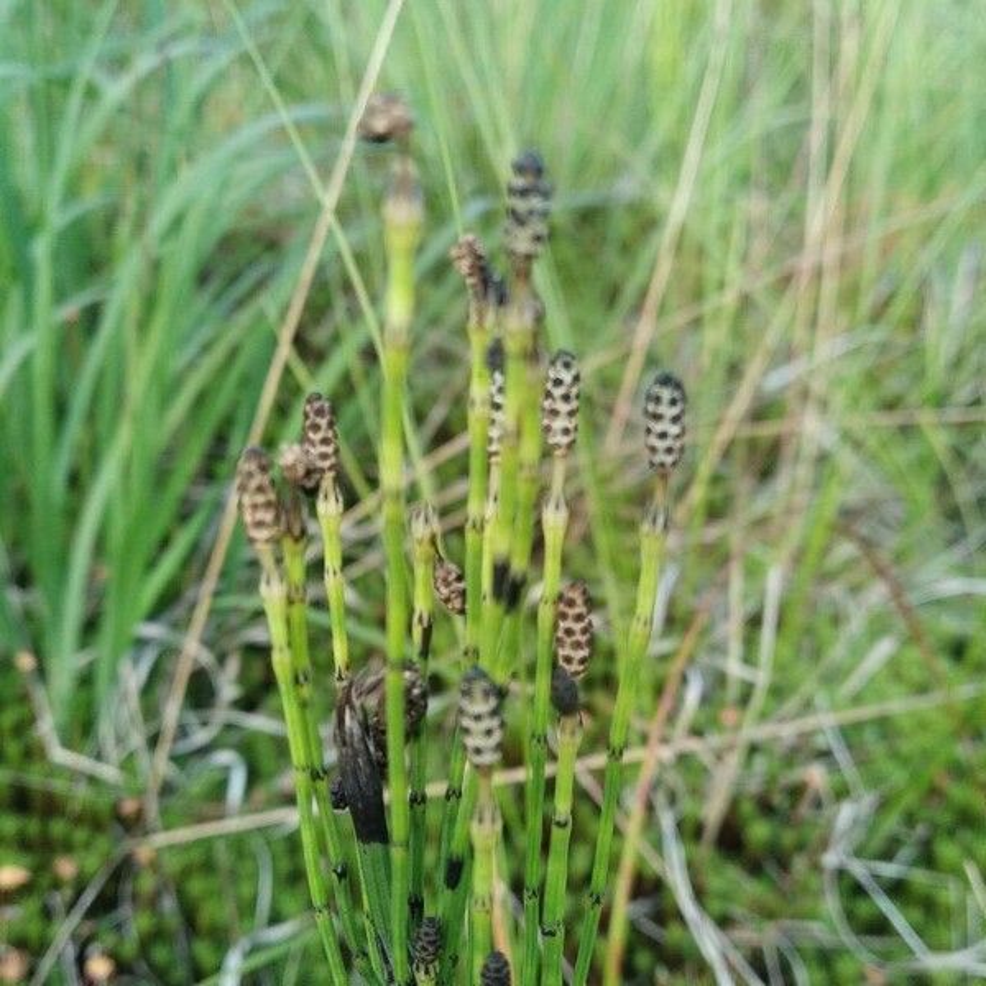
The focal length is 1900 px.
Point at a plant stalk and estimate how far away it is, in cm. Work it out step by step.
Location: (393, 533)
Edge pixels: (400, 980), (406, 158)
Size in the image = √((406 - 400)² + (980 - 158)²) = 822 px
Physical size ≈ 7.8 cm
Distance = focal length × physical size / size in the image = 1900 × 7.8 / 822 = 18.0 cm
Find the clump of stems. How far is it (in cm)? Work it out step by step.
Location: (487, 628)
Edge pixels: (401, 102), (434, 983)
Size in the image = √((434 - 401)² + (983 - 102)²) = 882 px
Physical size ≈ 9.7 cm
Distance = focal length × physical size / size in the image = 1900 × 9.7 / 882 = 20.9 cm
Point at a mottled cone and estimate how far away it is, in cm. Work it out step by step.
Location: (495, 400)
Edge pixels: (495, 459), (497, 339)
Size in the image = √((497 - 495)² + (459 - 339)²) = 120 px
Physical size ≈ 1.3 cm
Distance = focal length × physical size / size in the image = 1900 × 1.3 / 120 = 20.6 cm
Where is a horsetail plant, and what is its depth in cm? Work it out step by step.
Location: (548, 607)
Edge pixels: (528, 981), (562, 350)
Size in the image = √((562 - 528)² + (981 - 350)²) = 632 px
Physical size ≈ 6.7 cm
Distance = focal length × physical size / size in the image = 1900 × 6.7 / 632 = 20.1 cm
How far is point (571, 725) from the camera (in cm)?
20.9
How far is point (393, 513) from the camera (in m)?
0.18
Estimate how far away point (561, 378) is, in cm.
19.6
